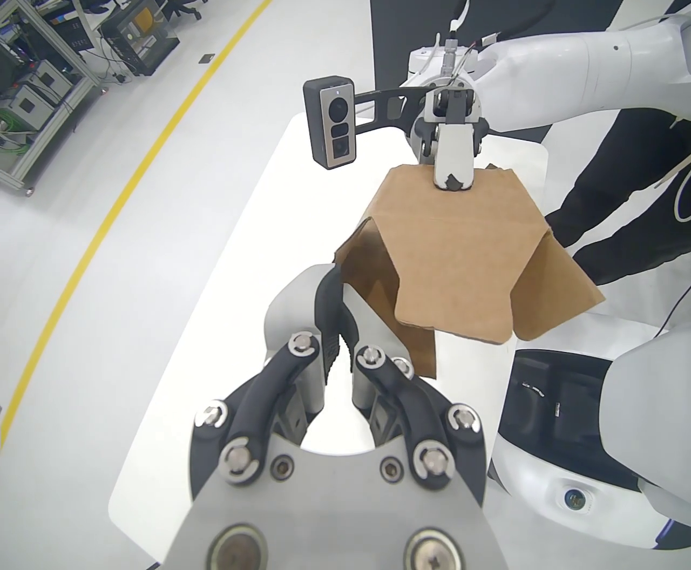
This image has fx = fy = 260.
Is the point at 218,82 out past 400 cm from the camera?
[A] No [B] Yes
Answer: A
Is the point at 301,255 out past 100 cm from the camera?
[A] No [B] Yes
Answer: A
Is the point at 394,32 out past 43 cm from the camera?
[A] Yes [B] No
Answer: A
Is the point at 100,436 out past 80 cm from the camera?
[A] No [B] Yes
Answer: B
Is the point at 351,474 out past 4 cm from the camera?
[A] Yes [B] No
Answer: A
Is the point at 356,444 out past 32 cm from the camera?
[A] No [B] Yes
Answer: B
